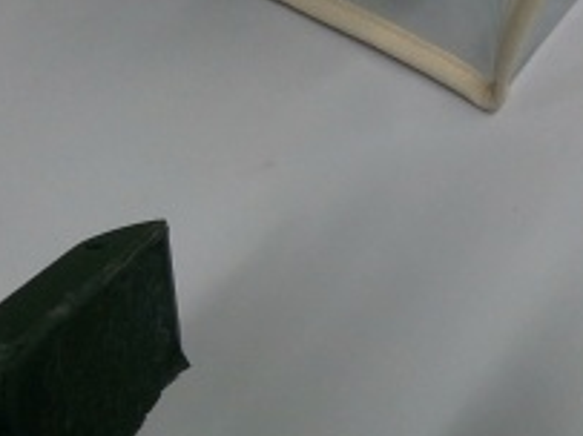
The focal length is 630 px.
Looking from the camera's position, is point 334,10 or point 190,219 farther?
point 334,10

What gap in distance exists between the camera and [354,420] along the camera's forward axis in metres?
0.166

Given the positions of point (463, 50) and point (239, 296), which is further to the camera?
point (463, 50)

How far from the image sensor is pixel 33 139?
0.745 ft

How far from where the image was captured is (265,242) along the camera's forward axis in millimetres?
196

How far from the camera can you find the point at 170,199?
20.8cm

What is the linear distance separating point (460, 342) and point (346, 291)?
0.120 feet

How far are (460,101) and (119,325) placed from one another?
0.163m

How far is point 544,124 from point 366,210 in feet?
0.232

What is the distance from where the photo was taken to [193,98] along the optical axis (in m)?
0.228

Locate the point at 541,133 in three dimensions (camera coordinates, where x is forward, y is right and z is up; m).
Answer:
(0.203, 0.086, 0.029)

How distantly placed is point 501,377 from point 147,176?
0.418 ft

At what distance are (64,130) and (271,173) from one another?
73 millimetres

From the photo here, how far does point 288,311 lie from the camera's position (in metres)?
0.184

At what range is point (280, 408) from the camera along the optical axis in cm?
17.1

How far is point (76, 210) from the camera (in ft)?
0.690

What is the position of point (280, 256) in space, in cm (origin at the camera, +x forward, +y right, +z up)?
(19.3, -0.3, -1.2)

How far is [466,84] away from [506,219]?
5.5cm

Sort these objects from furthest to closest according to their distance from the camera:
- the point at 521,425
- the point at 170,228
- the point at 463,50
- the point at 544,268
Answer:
1. the point at 463,50
2. the point at 170,228
3. the point at 544,268
4. the point at 521,425

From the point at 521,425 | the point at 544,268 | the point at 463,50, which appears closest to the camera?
the point at 521,425

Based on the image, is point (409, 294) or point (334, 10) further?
point (334, 10)

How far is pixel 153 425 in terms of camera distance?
17.3 centimetres

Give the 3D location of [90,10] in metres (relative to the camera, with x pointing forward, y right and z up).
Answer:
(0.256, -0.076, 0.081)
